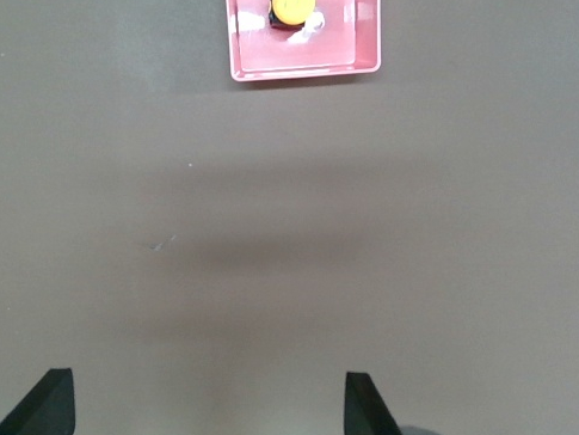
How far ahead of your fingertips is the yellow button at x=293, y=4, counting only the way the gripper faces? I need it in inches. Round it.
It's 11in.
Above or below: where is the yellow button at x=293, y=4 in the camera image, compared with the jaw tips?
In the camera image, the yellow button at x=293, y=4 is above the jaw tips.
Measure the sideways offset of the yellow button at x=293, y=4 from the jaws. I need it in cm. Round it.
From here, 6cm to the right.
